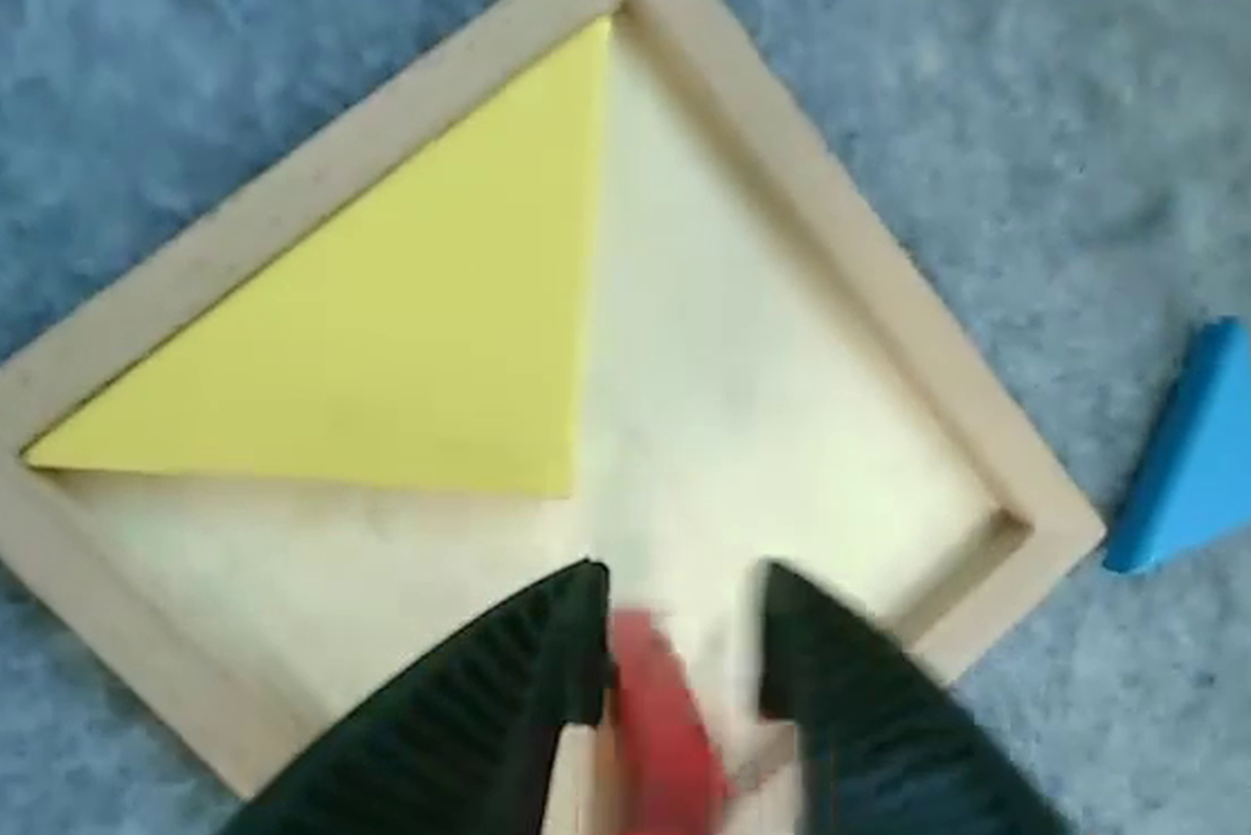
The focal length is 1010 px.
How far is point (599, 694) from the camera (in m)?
0.12
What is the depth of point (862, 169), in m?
0.16
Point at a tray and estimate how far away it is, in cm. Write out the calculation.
Pixel: (842, 244)
Edge pixels: (198, 755), (897, 243)
Size in the image = √((897 − 198)² + (755 − 243)²) = 866 px
True size ≈ 12.1 cm
Depth = focal length × true size ÷ size in the image = 1010 × 12.1 ÷ 866 = 14.1 cm
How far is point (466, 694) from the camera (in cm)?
9.8
